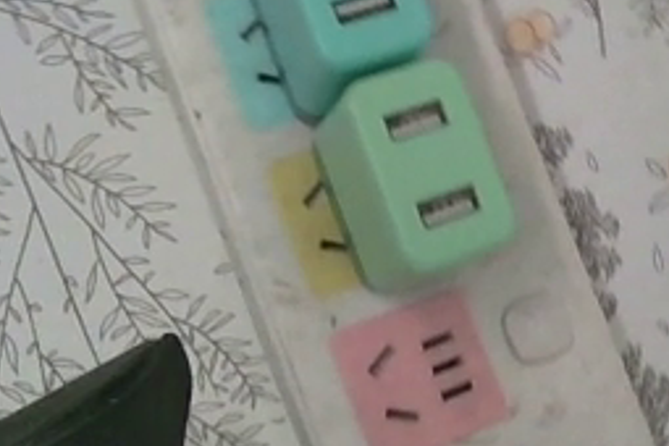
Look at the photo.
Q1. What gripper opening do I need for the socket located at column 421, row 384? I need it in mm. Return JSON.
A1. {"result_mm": 34}

